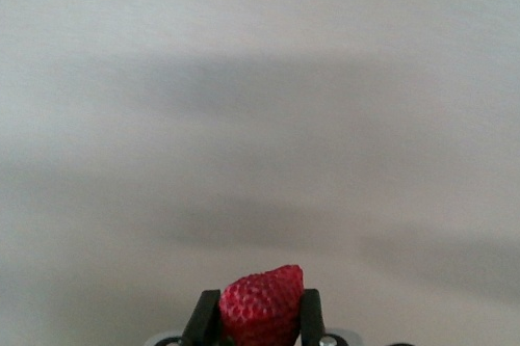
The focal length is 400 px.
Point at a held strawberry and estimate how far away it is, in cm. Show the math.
Location: (261, 316)
Endpoints: (219, 318), (300, 318)
Apparent size = 300 − 219 = 81 px
Actual size ≈ 2.7 cm
Depth = focal length × actual size ÷ apparent size = 400 × 2.7 ÷ 81 = 13.3 cm
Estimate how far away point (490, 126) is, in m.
0.201
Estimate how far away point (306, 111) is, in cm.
22.8
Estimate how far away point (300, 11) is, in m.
0.215
